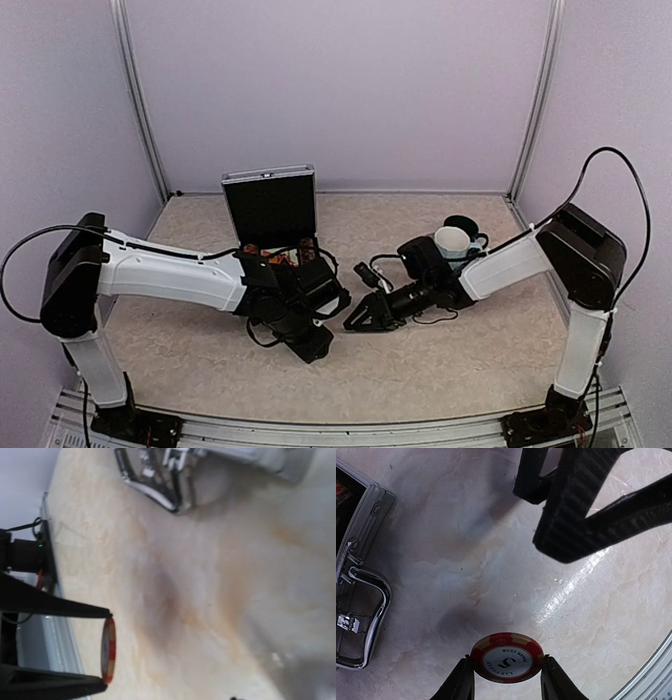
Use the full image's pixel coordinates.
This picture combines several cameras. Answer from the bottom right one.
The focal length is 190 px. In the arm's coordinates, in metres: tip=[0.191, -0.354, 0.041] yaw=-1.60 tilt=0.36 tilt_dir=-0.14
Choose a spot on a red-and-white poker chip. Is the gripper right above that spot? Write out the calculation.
Red-and-white poker chip: at (506, 658)
Spot straight below the gripper: (506, 666)
Gap right in the picture ≈ 0.000 m
Gap up in the picture ≈ 0.009 m
Picture right, in the arm's axes = (cos(yaw), sin(yaw)) = (cos(-1.60), sin(-1.60)) = (-0.029, -1.000)
Picture up, in the arm's axes = (-sin(yaw), cos(yaw)) = (1.000, -0.029)
Move = gap right * picture right + gap up * picture up = 0.000 * (-0.029, -1.000) + 0.009 * (1.000, -0.029) = (0.009, 0.000) m
Target = tip + move = (0.191, -0.354) + (0.009, 0.000) = (0.200, -0.354) m
Length of the move = sqrt(0.009^2 + 0.000^2) = 0.009 m
Lined up (within 0.02 m)? 0.009 < 0.02, so yes
